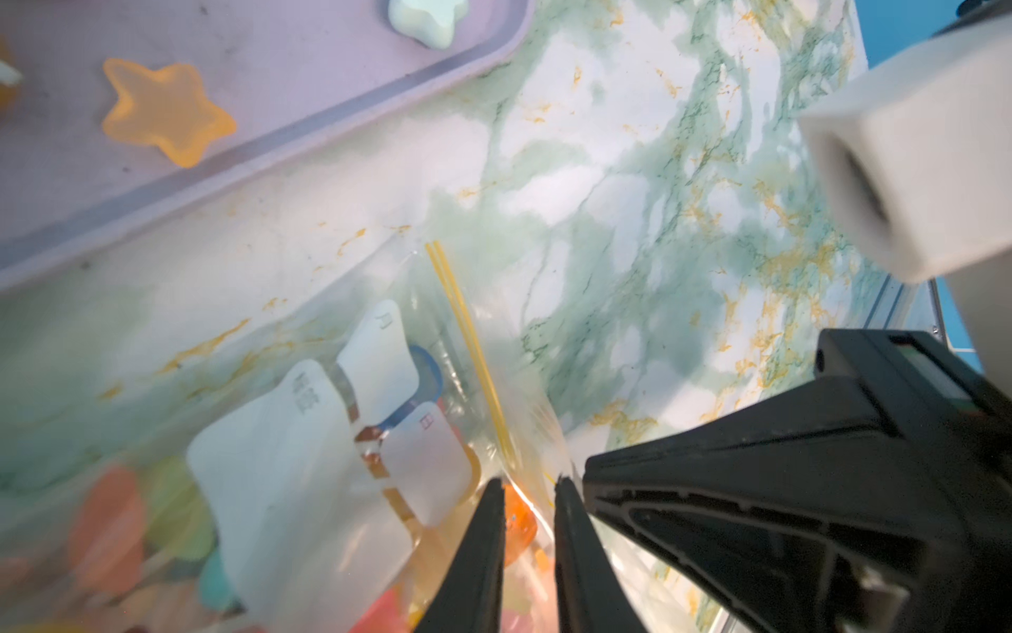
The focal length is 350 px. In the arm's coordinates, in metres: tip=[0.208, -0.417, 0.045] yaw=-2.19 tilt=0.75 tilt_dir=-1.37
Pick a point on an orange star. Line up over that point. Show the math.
Orange star: pixel (164, 109)
Spot straight below the gripper: (474, 460)
Gap right in the picture: about -0.078 m
Gap up in the picture: about 0.088 m
Picture right, in the arm's axes = (cos(yaw), sin(yaw)) = (cos(-2.19), sin(-2.19)) = (-0.580, -0.814)
Picture up, in the arm's axes = (-sin(yaw), cos(yaw)) = (0.814, -0.580)
Move = gap right * picture right + gap up * picture up = -0.078 * (-0.580, -0.814) + 0.088 * (0.814, -0.580) = (0.117, 0.012) m
Goal = tip + move = (0.208, -0.417) + (0.117, 0.012) = (0.325, -0.405) m
Length of the move = sqrt(0.117^2 + 0.012^2) = 0.118 m
Lined up before moving (within 0.02 m)? 0.118 >= 0.02, so no
